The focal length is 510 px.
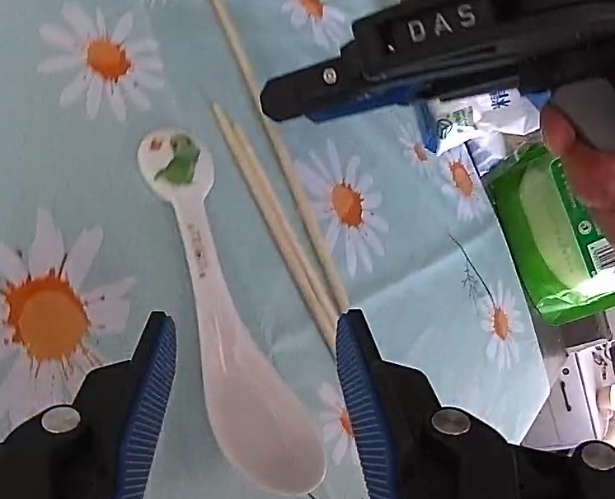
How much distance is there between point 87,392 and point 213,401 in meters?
0.077

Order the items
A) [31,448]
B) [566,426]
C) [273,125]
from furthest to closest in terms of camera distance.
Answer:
[566,426]
[273,125]
[31,448]

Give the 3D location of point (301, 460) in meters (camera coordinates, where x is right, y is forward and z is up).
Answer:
(-0.001, 0.159, -0.070)

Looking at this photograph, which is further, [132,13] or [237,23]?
[237,23]

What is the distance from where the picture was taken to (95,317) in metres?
0.152

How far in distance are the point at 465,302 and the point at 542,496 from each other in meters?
0.245

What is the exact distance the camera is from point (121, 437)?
7.8 cm

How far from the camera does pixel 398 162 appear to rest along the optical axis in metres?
0.297

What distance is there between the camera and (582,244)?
34.3 centimetres

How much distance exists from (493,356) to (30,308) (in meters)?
0.276

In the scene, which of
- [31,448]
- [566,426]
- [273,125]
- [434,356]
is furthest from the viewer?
[566,426]

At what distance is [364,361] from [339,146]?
17.8cm

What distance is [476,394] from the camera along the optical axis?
290mm

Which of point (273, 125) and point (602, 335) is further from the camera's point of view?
point (602, 335)

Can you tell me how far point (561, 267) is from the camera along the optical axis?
1.172 feet

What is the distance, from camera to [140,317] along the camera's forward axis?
0.164 m

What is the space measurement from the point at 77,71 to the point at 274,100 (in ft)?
0.258

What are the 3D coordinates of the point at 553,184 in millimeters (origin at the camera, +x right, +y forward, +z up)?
(187, 351, 45)

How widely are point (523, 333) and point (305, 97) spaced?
0.262m

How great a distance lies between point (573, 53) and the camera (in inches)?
5.00

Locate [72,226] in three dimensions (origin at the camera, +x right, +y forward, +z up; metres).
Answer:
(-0.077, 0.155, 0.007)

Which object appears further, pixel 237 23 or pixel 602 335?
pixel 602 335

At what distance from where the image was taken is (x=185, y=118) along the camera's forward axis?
20.0cm
